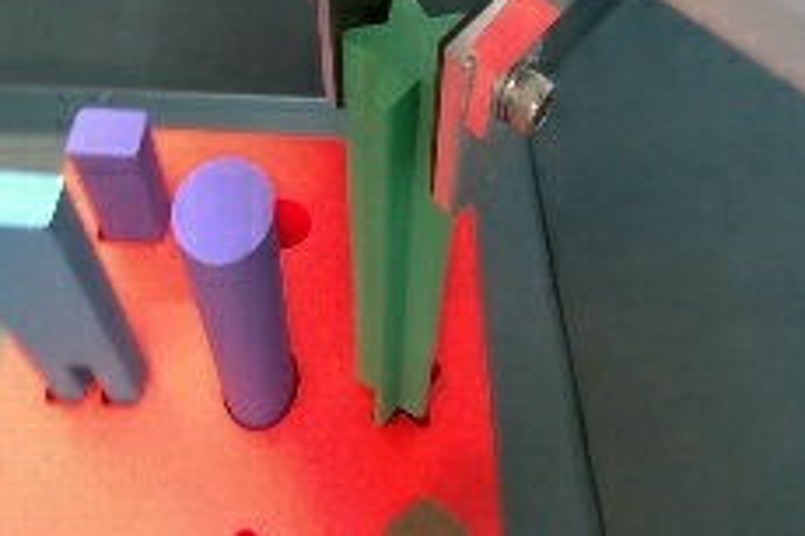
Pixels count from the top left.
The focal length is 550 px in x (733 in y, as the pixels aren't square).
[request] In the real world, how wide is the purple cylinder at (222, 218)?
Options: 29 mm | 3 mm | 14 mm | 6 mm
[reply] 29 mm
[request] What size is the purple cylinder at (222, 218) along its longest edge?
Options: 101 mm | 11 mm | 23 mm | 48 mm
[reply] 101 mm
